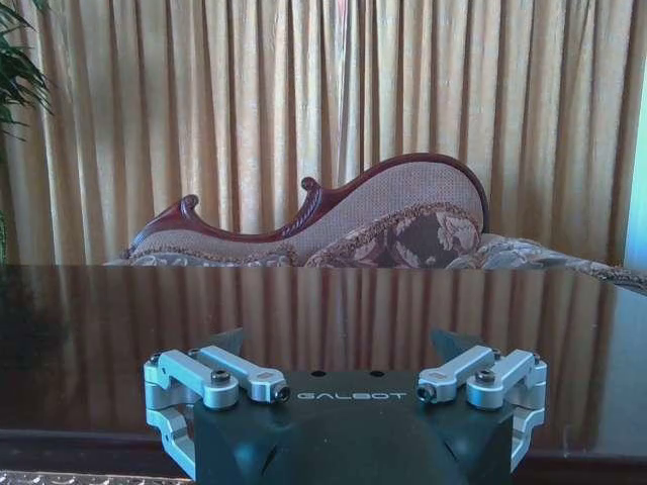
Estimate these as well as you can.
Query: Order the point at column 366, row 219 and the point at column 468, row 110 by distance to the camera: which is closest?
Result: the point at column 366, row 219
Query: How much distance separates the camera from the point at column 474, row 72 (m)? A rough figure will do.
Result: about 2.2 metres
Query: How far does the point at column 63, row 376 lie from the point of view of this shot (m)? A rough figure will do.
Result: about 0.3 metres
Query: If I drew a straight line from the point at column 556, row 85 to the point at column 468, row 110, how long would it be (m)? A rough figure will do.
Result: about 0.5 metres
Query: hey which is further back, the point at column 556, row 85 or the point at column 594, row 365
Result: the point at column 556, row 85
Query: How far is the point at column 197, row 186 from where the picture was taken (m)? A rough figure will do.
Result: about 2.4 metres
Query: If you stretched a string from the point at column 594, row 365 straight to the point at column 63, row 376, how long would it be (m)? A rough figure will do.
Result: about 0.4 metres
